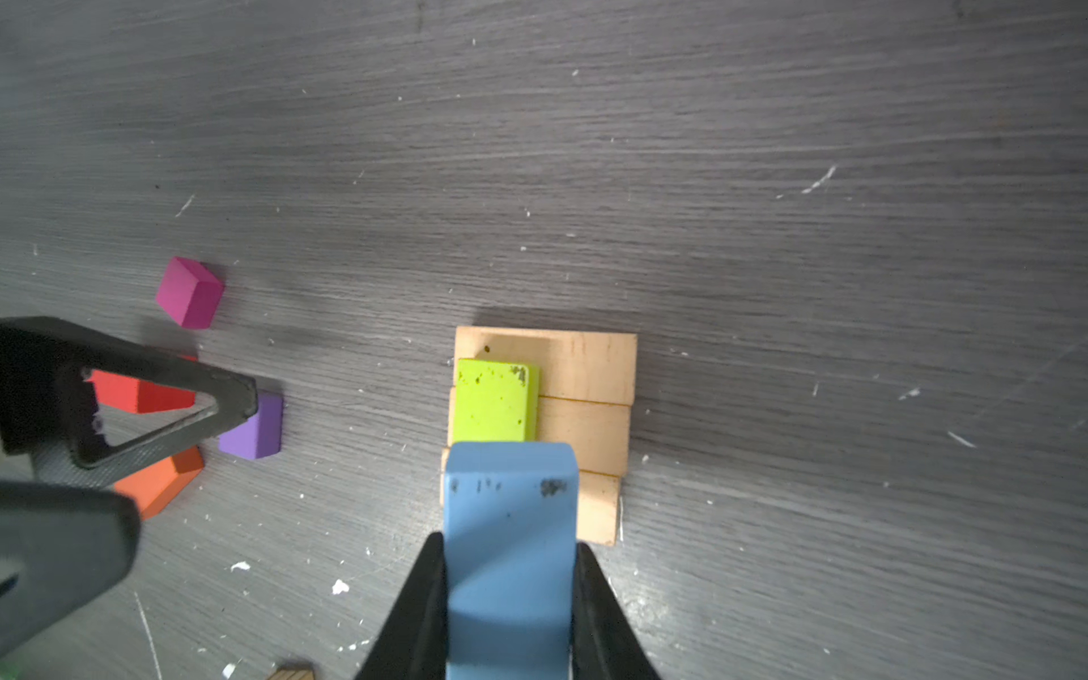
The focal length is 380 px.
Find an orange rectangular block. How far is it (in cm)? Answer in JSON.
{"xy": [153, 485], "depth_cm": 23.0}
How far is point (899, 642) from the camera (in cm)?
12.3
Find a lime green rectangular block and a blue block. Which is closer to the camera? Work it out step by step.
Lime green rectangular block: at (496, 390), depth ≈ 14.2 cm
Blue block: at (511, 485), depth ≈ 8.0 cm
Comparison: 8.0 < 14.2
Closer to the camera: blue block
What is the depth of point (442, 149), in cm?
18.3
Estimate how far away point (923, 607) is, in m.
0.122
